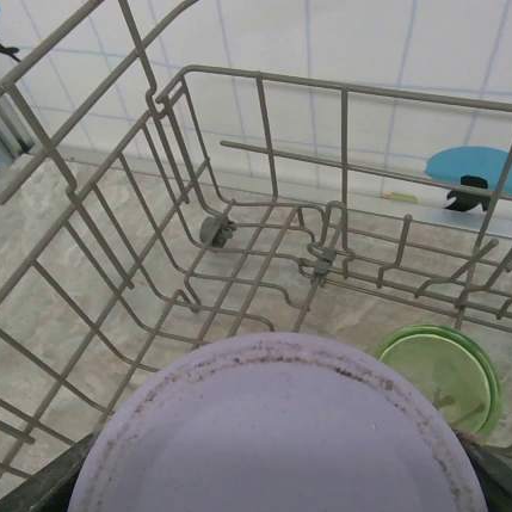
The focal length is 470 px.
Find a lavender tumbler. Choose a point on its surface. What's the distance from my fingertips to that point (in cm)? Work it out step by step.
Where the fingertips would meet: at (274, 457), depth ≈ 9.5 cm
Lavender tumbler: at (278, 467), depth ≈ 7.6 cm
Ahead = object depth − fingertip depth = 7.6 − 9.5 = -1.9 cm
Right of the fingertips ≈ 0.0 cm
Down from the fingertips ≈ -0.6 cm
Total distance = √(ahead² + right² + down²) = √((-1.9)² + 0.0² + (-0.6)²) = 2.0 cm
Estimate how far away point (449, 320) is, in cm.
37.7
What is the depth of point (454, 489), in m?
0.074
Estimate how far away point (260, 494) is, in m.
0.074
